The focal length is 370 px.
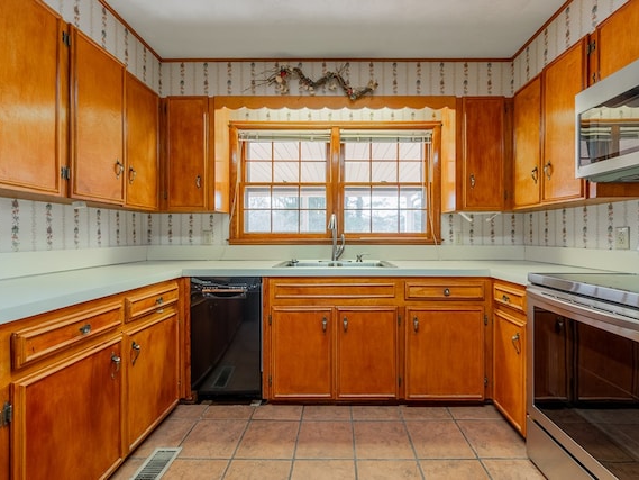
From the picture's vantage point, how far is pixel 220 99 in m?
2.75

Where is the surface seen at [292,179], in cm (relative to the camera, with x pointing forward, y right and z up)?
(308, -22, 50)

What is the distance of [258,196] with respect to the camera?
3.09 meters

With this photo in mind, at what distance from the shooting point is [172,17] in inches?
92.6

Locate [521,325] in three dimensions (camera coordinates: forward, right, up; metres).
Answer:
(1.89, 1.05, -0.44)

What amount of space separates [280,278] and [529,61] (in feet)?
7.47

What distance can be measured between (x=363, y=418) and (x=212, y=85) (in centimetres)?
257

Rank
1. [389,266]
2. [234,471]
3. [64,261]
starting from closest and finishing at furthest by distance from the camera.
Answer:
[234,471], [64,261], [389,266]

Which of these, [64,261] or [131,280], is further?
[64,261]

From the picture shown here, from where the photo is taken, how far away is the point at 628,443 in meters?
1.19

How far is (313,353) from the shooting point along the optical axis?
2.32m

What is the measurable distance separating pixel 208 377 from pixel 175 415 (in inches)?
10.5

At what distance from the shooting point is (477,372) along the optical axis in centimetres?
226

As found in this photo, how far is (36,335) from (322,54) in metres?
2.43

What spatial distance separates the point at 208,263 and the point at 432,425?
177cm

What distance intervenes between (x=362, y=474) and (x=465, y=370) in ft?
3.11

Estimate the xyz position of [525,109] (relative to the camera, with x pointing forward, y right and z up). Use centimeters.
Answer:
(238, 134, 85)

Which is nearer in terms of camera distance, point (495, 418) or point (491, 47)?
point (495, 418)

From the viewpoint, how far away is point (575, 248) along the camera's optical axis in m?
2.24

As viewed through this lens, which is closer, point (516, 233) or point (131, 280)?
point (131, 280)

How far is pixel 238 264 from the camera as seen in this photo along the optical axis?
2558 millimetres

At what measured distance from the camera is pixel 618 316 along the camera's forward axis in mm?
1204

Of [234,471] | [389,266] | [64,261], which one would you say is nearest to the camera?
[234,471]
